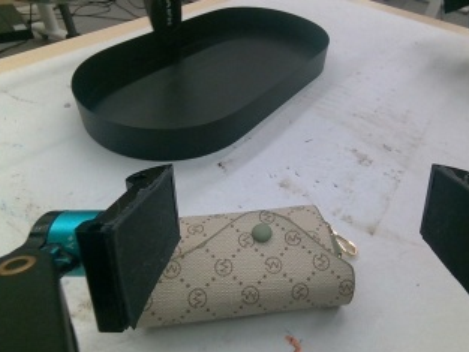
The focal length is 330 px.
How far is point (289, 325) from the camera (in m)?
0.168
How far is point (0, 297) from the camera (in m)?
0.054
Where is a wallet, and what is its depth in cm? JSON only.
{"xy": [253, 265], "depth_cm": 15.9}
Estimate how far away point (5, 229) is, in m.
0.191
